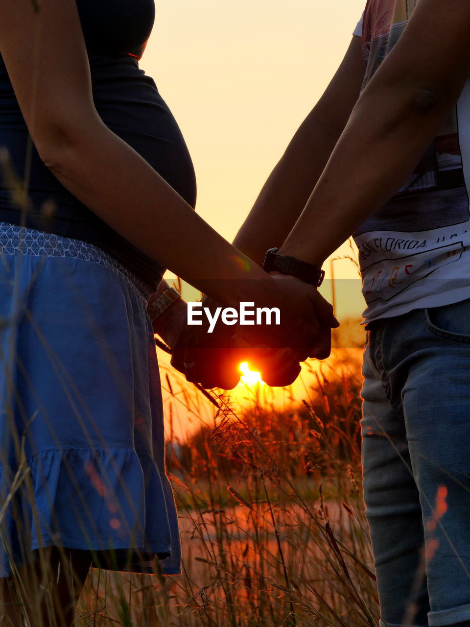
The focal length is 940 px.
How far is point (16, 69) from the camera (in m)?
0.99
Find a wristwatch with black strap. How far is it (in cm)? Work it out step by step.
Position in the image: (293, 268)
Opposite edges: (264, 257), (322, 278)
Apparent size = √((322 − 264)² + (278 − 257)²) = 62 px
Actual size ≈ 7.0 cm
Distance from the camera = focal length × actual size ÷ apparent size = 940 × 7.0 ÷ 62 = 106.1 cm
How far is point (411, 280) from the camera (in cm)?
96.0
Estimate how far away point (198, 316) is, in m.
1.21
